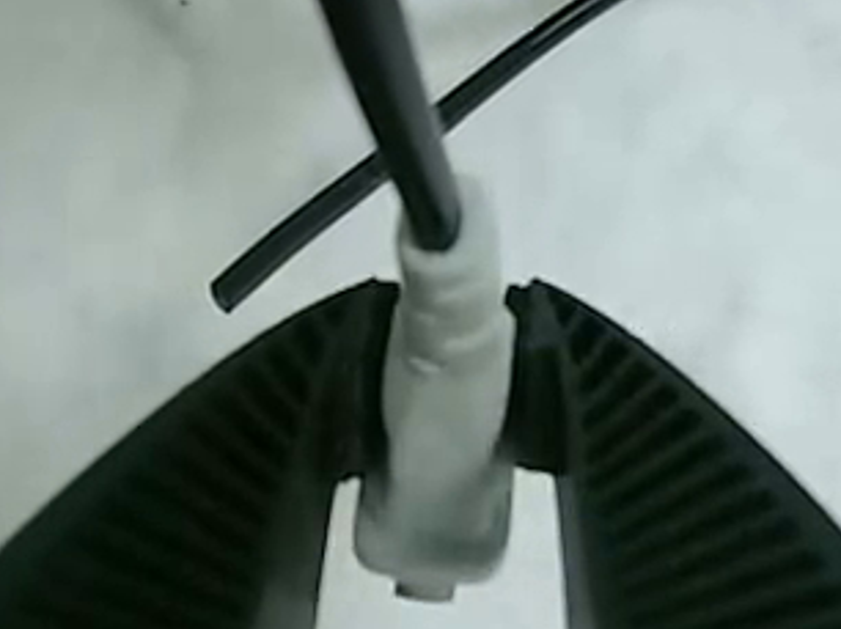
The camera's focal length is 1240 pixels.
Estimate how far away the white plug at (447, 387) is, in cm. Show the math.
True size ≈ 1.2 cm
Opposite edges: (384, 378), (506, 396)
Size in the image = √((506 − 384)² + (396 − 378)²) = 123 px
Depth = focal length × true size ÷ size in the image = 1240 × 1.2 ÷ 123 = 12.1 cm
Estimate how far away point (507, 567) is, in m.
0.19
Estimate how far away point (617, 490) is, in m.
0.10
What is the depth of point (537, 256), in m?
0.18
